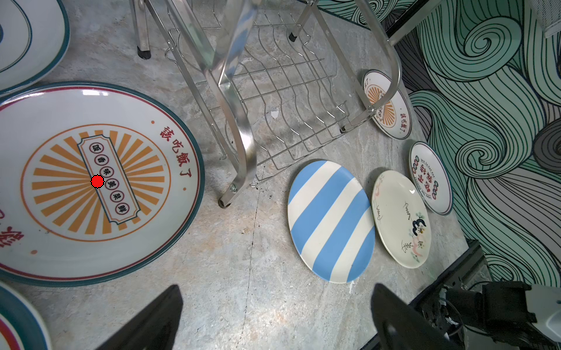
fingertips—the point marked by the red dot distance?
23.4 centimetres

